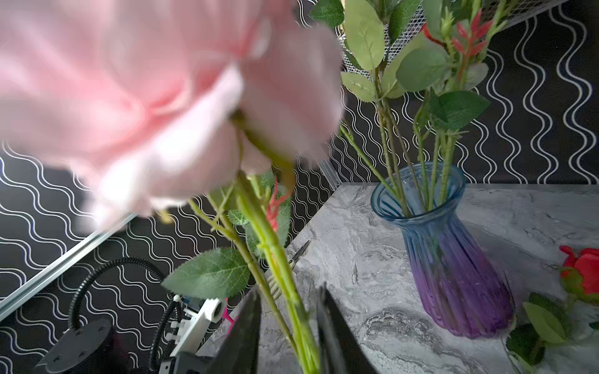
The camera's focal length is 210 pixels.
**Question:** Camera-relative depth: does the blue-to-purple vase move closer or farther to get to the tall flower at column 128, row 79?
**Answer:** closer

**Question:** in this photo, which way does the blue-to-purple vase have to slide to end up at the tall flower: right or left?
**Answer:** left

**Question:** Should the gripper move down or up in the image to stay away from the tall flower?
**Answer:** down

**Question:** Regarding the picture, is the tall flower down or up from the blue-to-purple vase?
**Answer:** up

